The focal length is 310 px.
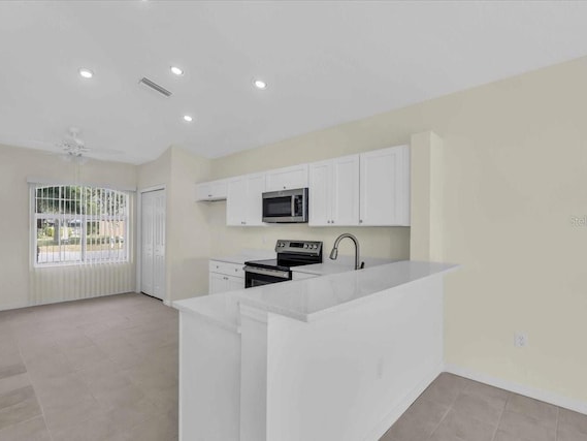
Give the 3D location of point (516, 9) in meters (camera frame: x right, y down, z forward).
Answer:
(1.48, -1.40, 2.07)

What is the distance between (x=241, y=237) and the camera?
202 inches

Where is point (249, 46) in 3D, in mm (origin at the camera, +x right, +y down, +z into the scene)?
(-399, -1554, 2772)

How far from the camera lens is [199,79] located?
3.36 meters

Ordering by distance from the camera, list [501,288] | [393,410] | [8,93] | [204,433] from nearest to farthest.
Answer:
[204,433] < [393,410] < [501,288] < [8,93]

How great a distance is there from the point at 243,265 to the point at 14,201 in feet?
13.3

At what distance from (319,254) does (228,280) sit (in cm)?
137

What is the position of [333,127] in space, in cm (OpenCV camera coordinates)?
(51, -117, 391)

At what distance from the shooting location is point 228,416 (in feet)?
4.76

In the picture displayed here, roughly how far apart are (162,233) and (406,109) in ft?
15.1

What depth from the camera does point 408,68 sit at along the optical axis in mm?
2733

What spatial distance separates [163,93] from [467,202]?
3.55m

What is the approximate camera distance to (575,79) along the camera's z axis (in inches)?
94.3

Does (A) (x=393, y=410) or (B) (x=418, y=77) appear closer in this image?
(A) (x=393, y=410)

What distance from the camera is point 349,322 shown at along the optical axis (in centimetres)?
175

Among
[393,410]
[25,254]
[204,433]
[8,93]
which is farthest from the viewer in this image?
[25,254]

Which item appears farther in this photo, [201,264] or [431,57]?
[201,264]

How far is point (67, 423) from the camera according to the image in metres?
2.15

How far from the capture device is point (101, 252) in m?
5.97

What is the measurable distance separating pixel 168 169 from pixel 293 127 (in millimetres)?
2521

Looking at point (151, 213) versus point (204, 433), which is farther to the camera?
point (151, 213)

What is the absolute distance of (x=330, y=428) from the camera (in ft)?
5.28

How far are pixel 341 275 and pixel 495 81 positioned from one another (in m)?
2.31
